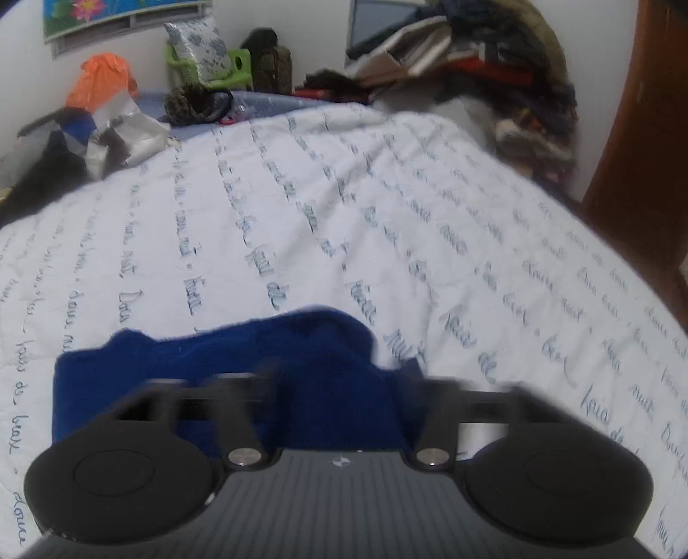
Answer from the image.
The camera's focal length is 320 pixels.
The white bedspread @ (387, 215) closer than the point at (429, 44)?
Yes
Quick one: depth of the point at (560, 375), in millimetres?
207 mm
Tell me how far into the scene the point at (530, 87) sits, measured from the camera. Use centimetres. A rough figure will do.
107 cm
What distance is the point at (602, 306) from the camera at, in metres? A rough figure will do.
0.26 m
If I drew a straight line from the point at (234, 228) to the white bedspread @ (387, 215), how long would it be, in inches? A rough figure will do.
6 in
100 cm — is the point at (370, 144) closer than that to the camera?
Yes
